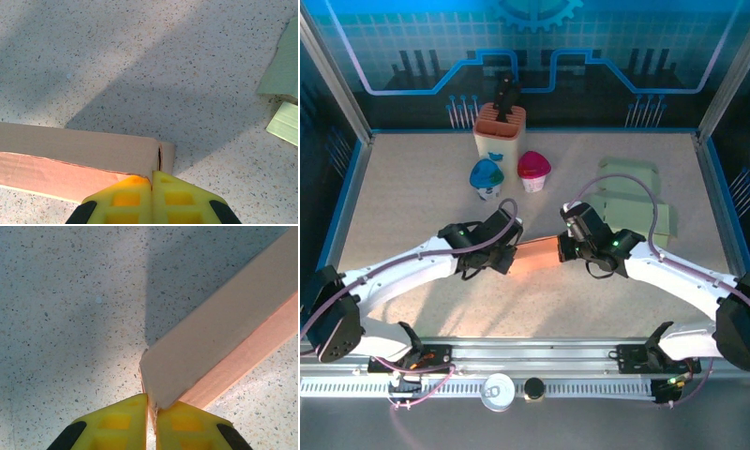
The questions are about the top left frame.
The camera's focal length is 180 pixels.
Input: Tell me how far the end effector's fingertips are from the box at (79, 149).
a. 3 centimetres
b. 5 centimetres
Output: b
